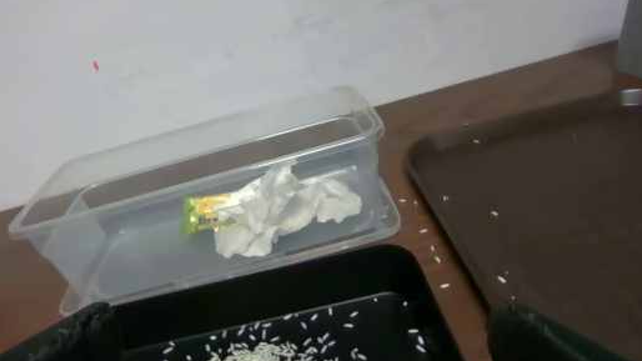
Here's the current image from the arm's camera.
Q1. At what distance from the camera does pixel <257, 296> appear (m)? Answer in JSON.
A1. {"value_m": 0.307}

Q2. What's the as-the-crow-flies distance from pixel <276, 114> to pixel <520, 38> (m)? Answer in JSON.
A2. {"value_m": 0.414}

Q3. Which is closest to the camera between pixel <520, 38> and pixel <335, 349>? Answer in JSON.
A3. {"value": "pixel <335, 349>"}

Q4. What's the depth to pixel <224, 204> (m)? Answer in JSON.
A4. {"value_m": 0.343}

